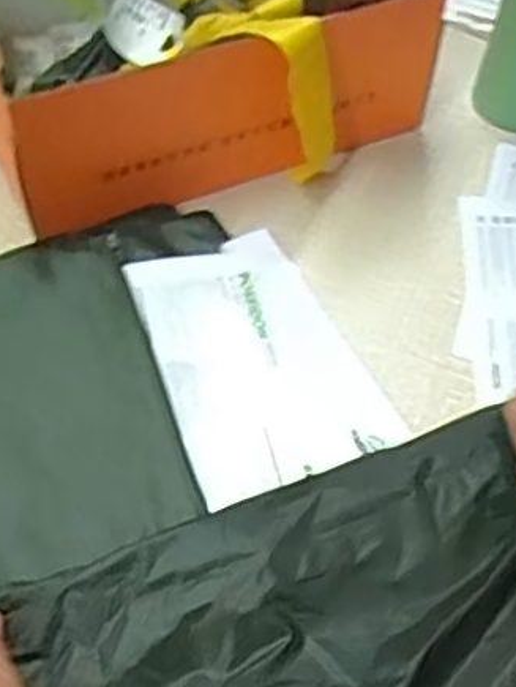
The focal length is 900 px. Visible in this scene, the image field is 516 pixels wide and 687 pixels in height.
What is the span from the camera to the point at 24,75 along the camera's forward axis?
25.95 inches

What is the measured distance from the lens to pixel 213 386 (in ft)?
1.739

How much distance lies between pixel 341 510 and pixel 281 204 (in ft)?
0.860

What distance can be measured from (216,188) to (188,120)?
64 millimetres

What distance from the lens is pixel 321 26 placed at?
0.577 meters

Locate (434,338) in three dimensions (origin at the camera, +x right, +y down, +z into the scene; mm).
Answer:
(113, -2, 581)

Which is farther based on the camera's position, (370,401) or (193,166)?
(193,166)

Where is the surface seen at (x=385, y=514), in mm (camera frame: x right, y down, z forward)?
(65, 87, 451)

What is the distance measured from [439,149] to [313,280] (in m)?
0.163

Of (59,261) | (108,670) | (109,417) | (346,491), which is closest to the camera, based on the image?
(108,670)

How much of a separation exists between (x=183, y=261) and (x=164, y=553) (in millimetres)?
217

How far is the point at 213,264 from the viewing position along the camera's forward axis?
0.586m

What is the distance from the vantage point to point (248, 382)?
21.03 inches

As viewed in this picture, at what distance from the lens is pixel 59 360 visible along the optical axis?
53.3 cm

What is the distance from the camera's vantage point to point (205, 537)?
436mm

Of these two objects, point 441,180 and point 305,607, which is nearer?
point 305,607

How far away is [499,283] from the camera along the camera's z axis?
61.6 centimetres

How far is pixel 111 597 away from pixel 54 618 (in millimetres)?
28

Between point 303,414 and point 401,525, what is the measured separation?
0.331 ft

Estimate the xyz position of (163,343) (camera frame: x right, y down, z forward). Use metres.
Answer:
(-0.057, 0.001, 0.544)

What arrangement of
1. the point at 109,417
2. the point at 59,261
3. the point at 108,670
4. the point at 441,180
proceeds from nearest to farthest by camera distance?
the point at 108,670
the point at 109,417
the point at 59,261
the point at 441,180

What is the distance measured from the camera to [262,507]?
453 millimetres
